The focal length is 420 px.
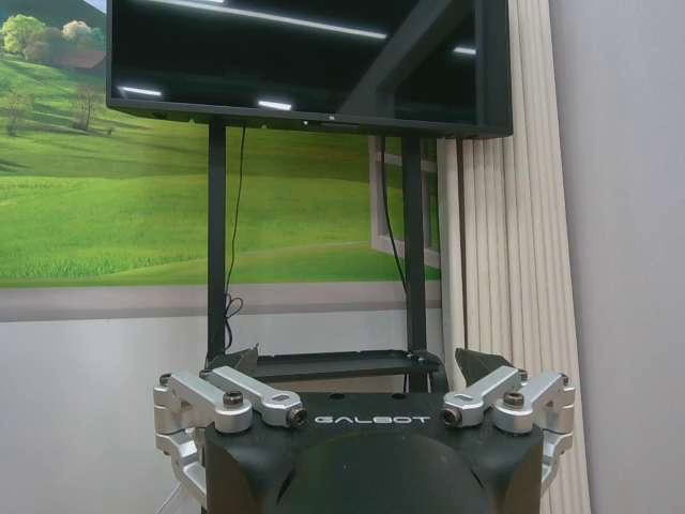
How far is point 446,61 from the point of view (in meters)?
1.032

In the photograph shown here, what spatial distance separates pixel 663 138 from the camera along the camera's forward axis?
0.936 metres

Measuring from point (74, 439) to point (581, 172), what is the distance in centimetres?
150.8

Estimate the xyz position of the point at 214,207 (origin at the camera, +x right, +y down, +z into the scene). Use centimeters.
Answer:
(-29.4, -12.7, 100.0)

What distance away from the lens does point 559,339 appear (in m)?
1.134

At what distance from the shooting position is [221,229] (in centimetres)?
100.2

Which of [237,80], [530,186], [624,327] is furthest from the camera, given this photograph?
[530,186]

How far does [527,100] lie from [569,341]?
68.3 cm

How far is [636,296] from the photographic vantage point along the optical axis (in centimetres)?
100.4

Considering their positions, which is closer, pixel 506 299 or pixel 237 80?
pixel 237 80

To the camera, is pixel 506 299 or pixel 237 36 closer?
pixel 237 36

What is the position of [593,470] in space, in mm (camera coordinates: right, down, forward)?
(697, 572, 1130)

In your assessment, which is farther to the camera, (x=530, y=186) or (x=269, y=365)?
(x=530, y=186)

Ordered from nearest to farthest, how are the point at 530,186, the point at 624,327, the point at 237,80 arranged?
1. the point at 237,80
2. the point at 624,327
3. the point at 530,186

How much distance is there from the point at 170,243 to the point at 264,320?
324 mm

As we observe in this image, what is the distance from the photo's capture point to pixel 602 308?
3.603 feet

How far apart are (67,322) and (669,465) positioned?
146.7 cm

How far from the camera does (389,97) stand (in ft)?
3.259

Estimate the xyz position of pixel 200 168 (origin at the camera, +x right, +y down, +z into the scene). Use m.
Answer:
(-0.369, -0.248, 1.128)

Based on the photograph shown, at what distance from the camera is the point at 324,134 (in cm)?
120.3

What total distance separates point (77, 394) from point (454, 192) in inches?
43.62

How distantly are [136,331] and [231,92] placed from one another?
25.44 inches

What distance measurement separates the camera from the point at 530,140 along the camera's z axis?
1.169 metres
